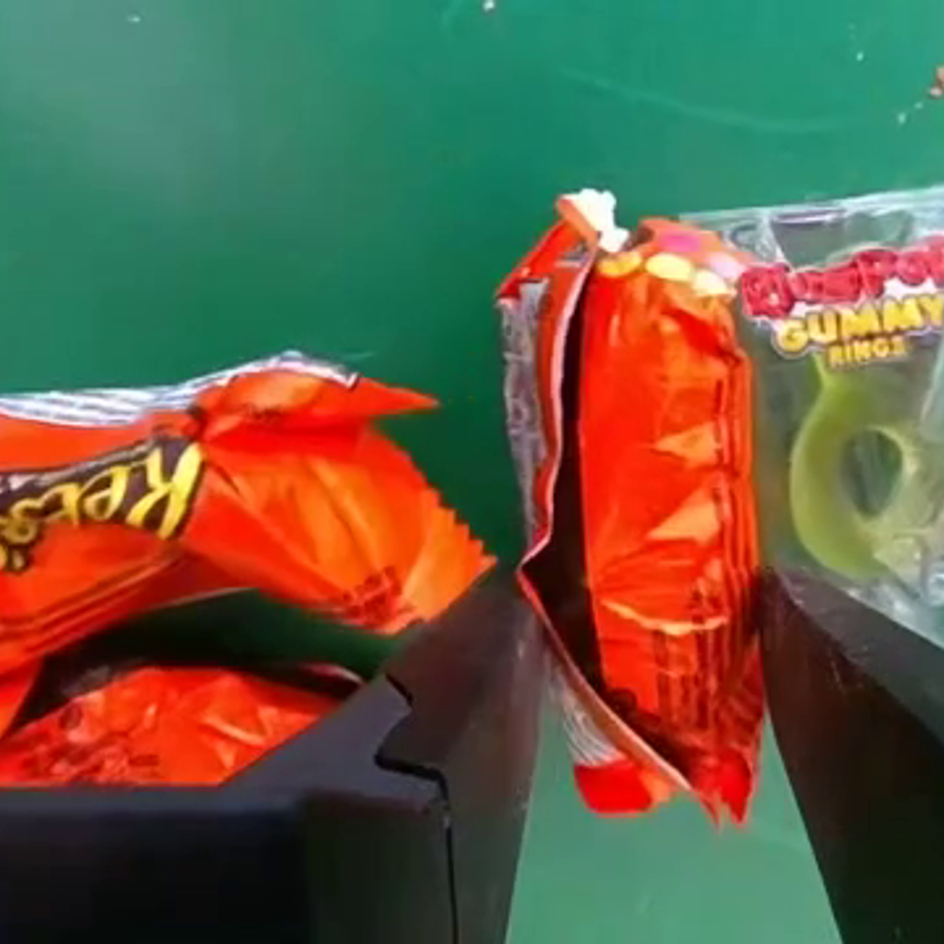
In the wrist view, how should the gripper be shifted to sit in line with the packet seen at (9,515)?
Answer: You point straight at the packet seen at (9,515) after moving 7.6 centimetres left and 1.8 centimetres up.
